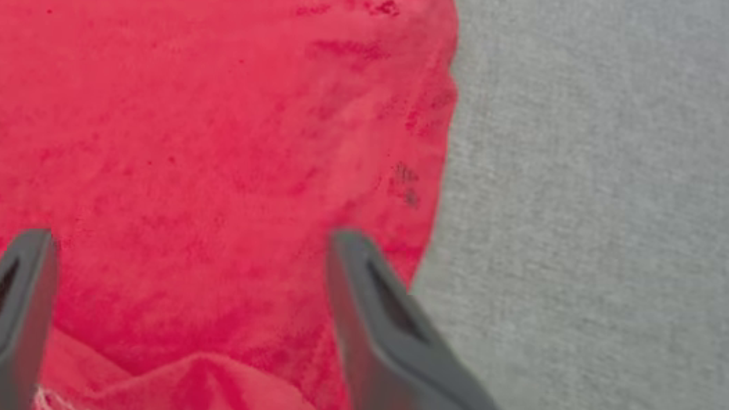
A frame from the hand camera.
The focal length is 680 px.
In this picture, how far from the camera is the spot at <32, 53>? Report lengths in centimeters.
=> 19.9 centimeters
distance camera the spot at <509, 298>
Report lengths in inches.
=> 8.1 inches
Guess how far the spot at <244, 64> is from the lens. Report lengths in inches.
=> 8.6 inches
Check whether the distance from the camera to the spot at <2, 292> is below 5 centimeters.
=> No
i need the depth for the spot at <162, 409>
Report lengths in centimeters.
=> 14.9 centimeters
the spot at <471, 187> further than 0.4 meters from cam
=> No
